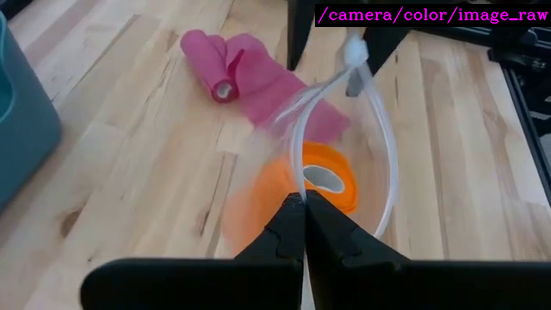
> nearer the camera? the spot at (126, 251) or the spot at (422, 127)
spot at (126, 251)
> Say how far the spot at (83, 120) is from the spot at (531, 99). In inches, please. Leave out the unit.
29
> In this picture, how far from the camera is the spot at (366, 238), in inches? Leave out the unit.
3
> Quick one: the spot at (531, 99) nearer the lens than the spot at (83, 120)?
No.
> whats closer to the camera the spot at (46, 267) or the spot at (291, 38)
spot at (291, 38)
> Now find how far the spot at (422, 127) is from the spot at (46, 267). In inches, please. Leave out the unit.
17
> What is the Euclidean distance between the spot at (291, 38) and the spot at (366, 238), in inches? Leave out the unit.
5
